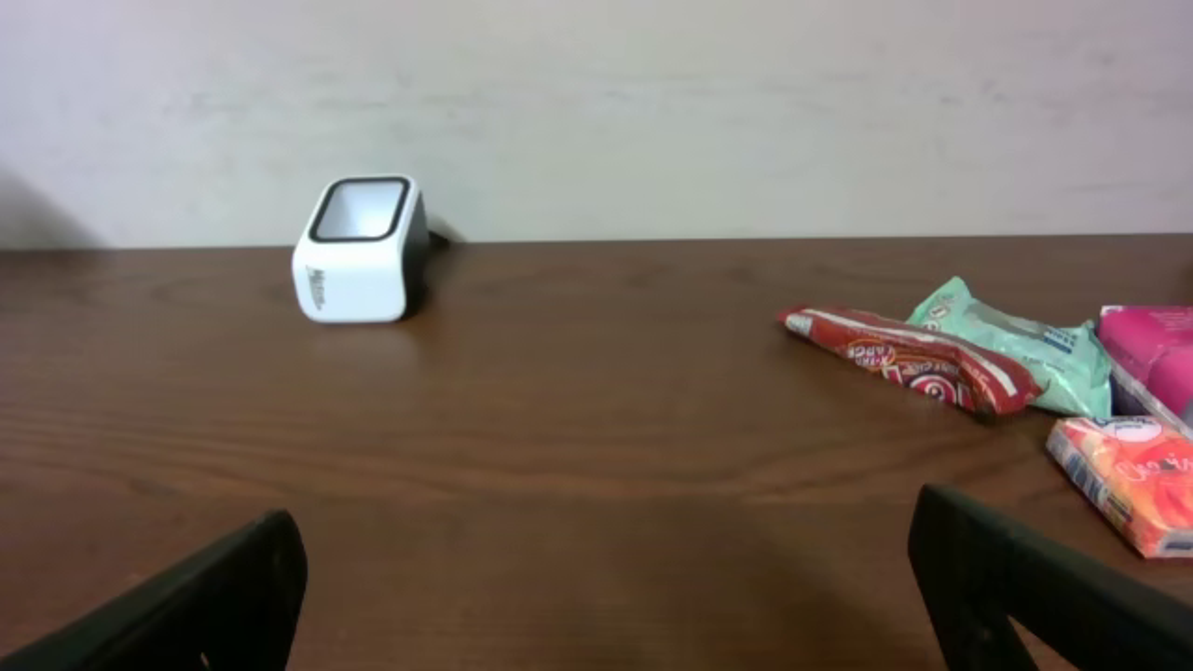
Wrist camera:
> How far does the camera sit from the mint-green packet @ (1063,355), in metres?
0.354 metres
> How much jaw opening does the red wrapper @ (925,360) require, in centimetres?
3.7 centimetres
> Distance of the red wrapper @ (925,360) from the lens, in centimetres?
37.3 centimetres
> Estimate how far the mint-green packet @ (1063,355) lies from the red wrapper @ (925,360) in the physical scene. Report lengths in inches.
2.9 inches
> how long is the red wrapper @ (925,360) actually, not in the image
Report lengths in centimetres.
15.3 centimetres
